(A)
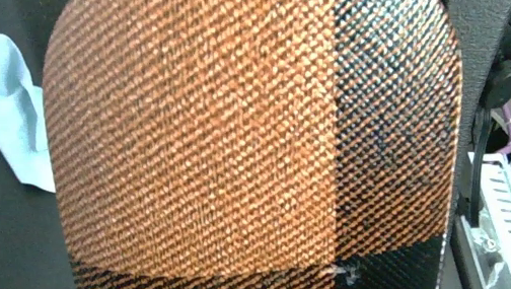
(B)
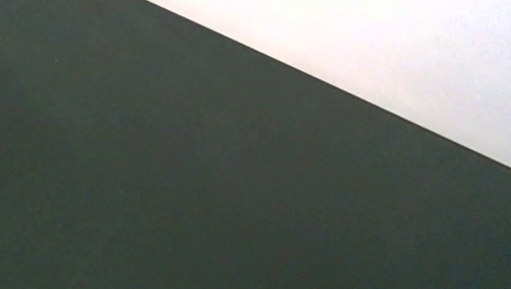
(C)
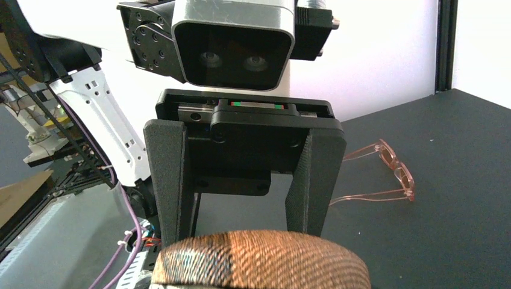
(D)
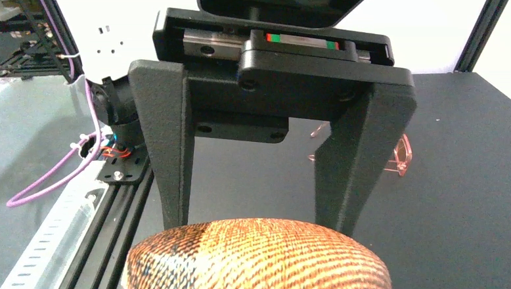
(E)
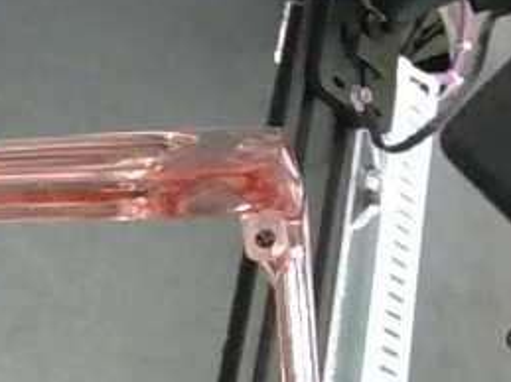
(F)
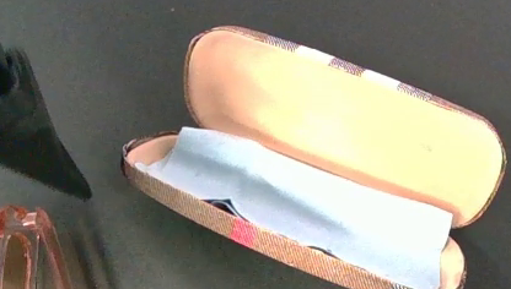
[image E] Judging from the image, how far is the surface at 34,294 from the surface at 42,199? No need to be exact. ~237 mm
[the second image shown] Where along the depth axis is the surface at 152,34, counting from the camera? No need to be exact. Roughly 529 mm from the viewpoint.
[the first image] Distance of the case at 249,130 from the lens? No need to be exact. That's 57 mm.
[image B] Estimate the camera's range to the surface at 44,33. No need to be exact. Somewhere near 483 mm.
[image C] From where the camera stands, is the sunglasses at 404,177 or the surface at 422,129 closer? The sunglasses at 404,177 are nearer.
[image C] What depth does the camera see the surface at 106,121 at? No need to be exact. 402 mm from the camera.
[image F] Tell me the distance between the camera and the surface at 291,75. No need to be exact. 251 mm, roughly.
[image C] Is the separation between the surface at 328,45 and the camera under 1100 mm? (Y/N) Y.
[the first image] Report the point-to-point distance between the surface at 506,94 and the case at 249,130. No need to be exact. Roughly 359 mm.
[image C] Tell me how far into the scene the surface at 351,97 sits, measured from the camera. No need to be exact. It's 739 mm away.
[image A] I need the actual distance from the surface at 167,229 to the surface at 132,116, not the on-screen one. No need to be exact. Looks like 16 mm.
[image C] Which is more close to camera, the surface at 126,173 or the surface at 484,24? Looks like the surface at 126,173.
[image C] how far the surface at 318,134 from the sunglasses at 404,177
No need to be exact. I get 386 mm.
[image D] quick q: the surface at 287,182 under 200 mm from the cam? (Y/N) N.
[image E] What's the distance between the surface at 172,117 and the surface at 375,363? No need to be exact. Approximately 180 mm.
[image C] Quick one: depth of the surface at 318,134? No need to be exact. Depth: 132 mm.
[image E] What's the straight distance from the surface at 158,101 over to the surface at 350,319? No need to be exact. I'd say 160 mm.
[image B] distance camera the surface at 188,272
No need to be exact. It's roughly 352 mm from the lens.
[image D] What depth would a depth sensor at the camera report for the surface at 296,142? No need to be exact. 510 mm from the camera.
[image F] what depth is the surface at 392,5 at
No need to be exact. I'd estimate 310 mm.
